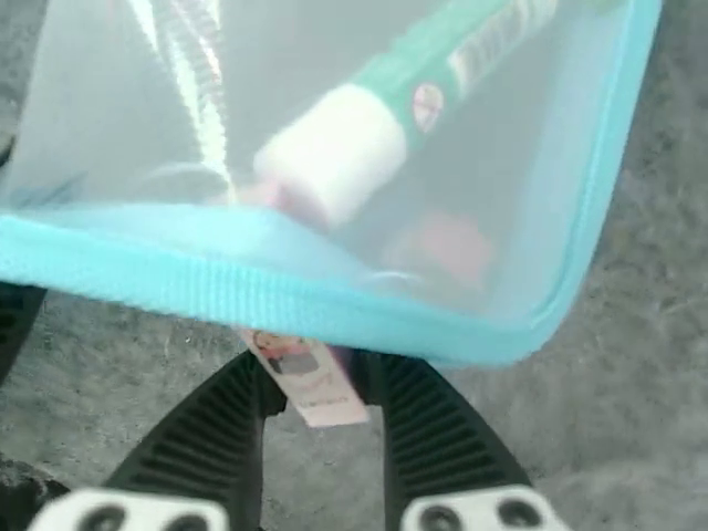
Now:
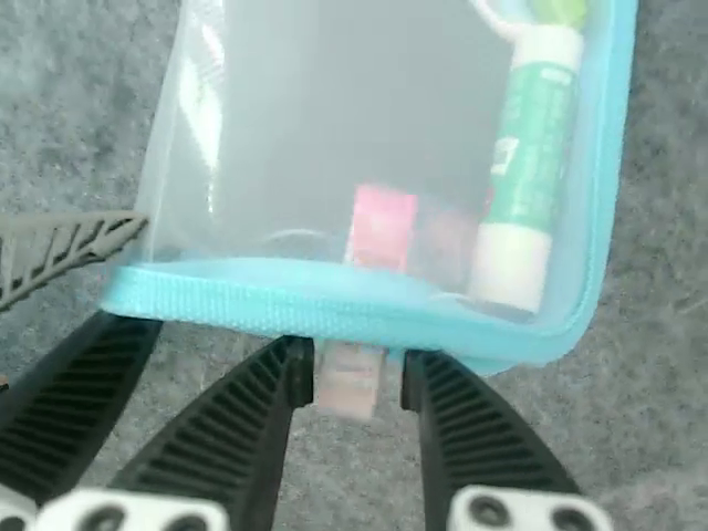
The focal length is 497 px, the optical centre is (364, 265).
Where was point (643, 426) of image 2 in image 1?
[613, 417]
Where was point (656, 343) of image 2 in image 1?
[637, 340]
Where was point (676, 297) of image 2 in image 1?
[664, 295]
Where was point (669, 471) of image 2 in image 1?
[632, 462]
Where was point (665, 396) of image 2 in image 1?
[638, 391]
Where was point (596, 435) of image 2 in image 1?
[564, 423]
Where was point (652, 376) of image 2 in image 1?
[628, 371]
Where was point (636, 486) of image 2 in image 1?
[598, 472]
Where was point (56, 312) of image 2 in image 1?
hidden
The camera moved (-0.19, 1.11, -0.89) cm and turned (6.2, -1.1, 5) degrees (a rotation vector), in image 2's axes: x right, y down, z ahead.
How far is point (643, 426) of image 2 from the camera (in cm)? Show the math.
Same point in image 1: (613, 417)
Lens distortion: small
Without the rotation = (613, 417) rotated by (-6.2, 1.1, -5) degrees = (650, 456)
Shift in y = 456 − 426 = 30 px
Pixels from centre = 456 − 265 = 191 px
Depth = (focal length × move down − pixels from centre × move ahead) / shift = (497 × 1.11 − 191 × (-0.89)) / 30 = (551.67 − (-169.99)) / 30 = 721.66 / 30 = 24.1 cm
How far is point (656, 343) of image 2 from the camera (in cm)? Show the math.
Same point in image 1: (637, 340)
Lens distortion: small
Without the rotation = (637, 340) rotated by (-6.2, 1.1, -5) degrees = (663, 372)
Shift in y = 372 − 343 = 29 px
Pixels from centre = 372 − 265 = 107 px
Depth = (focal length × move down − pixels from centre × move ahead) / shift = (497 × 1.11 − 107 × (-0.89)) / 29 = (551.67 − (-95.23)) / 29 = 646.9 / 29 = 22.3 cm
